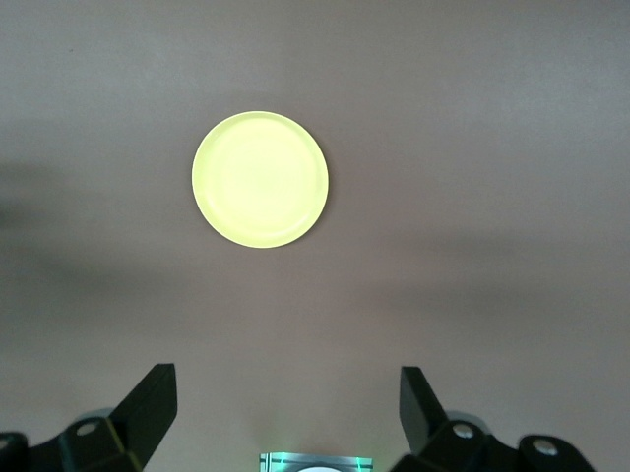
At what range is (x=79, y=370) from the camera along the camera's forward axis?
0.61m

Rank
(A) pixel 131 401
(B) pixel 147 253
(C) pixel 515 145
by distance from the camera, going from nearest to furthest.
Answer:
(A) pixel 131 401, (C) pixel 515 145, (B) pixel 147 253

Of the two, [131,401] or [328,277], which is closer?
[131,401]

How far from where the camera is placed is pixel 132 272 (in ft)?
1.87

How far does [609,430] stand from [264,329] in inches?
22.99

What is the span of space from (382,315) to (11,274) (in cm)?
56.8

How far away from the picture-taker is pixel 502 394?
0.60 m

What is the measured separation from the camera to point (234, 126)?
513mm

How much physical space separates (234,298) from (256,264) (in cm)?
6.5

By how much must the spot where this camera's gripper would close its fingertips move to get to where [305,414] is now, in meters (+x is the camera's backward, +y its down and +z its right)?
(-0.457, 0.230, -0.009)

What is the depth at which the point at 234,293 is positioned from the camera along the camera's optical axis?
0.57 meters

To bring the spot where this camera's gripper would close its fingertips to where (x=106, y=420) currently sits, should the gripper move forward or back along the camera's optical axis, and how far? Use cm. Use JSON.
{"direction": "back", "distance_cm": 5.2}

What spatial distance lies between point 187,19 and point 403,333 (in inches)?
21.02

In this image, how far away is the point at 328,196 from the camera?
0.54 meters

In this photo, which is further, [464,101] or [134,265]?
[134,265]

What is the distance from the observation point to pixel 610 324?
0.57 m

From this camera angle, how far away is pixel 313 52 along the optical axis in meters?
0.50

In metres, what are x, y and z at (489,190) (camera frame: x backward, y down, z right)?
(-0.533, -0.066, 0.242)

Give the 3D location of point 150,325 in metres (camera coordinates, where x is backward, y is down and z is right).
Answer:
(-0.590, 0.138, -0.260)

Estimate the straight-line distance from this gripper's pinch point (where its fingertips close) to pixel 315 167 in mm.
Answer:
390

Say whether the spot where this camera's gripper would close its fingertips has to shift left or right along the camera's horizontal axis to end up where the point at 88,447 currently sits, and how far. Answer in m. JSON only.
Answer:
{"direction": "left", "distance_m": 0.049}

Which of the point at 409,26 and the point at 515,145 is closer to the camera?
the point at 409,26

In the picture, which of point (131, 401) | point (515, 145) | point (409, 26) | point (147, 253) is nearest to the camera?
point (131, 401)

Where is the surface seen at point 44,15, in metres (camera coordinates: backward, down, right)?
(-0.491, -0.289, -0.354)

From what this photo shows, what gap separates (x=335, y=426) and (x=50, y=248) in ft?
1.72

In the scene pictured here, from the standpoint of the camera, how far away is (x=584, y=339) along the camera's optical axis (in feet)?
1.91

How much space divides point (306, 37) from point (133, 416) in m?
0.49
